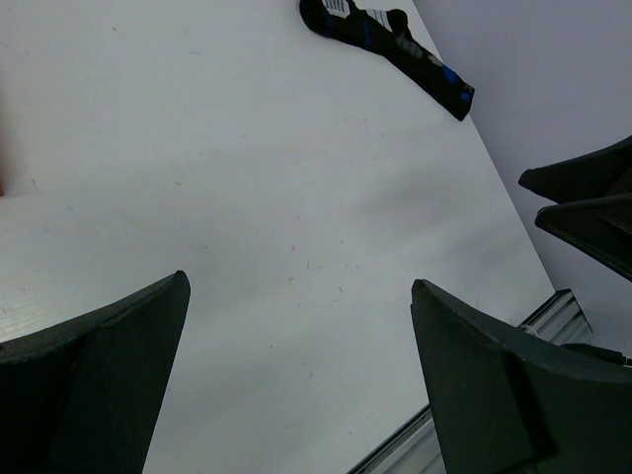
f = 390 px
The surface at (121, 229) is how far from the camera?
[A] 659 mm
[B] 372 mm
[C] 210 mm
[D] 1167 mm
B

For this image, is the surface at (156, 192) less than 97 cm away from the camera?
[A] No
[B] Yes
B

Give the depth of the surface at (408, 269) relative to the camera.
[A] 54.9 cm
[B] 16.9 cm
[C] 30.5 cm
A

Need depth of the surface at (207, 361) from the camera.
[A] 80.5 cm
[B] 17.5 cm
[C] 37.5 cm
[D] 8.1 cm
C

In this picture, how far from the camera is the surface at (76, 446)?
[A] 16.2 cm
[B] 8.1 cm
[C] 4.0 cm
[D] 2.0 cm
B

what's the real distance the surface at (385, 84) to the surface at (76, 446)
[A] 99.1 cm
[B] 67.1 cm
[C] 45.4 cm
B

